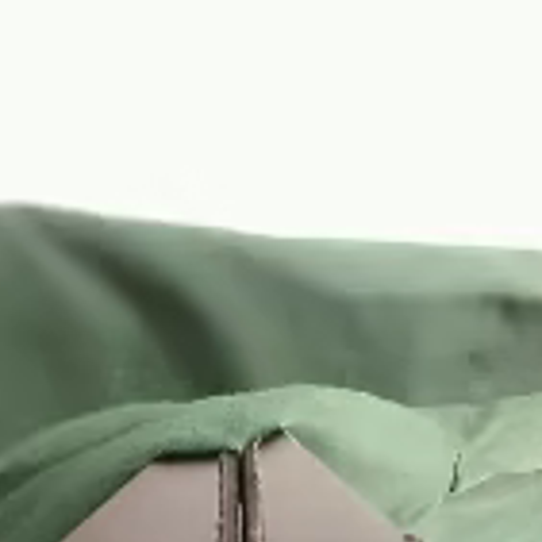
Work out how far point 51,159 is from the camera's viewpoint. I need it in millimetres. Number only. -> 222
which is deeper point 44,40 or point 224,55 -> point 224,55
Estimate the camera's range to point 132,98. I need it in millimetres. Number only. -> 236
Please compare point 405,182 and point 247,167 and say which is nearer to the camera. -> point 247,167
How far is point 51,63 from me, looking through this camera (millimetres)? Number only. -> 216
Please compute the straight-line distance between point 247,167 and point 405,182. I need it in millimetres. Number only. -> 82
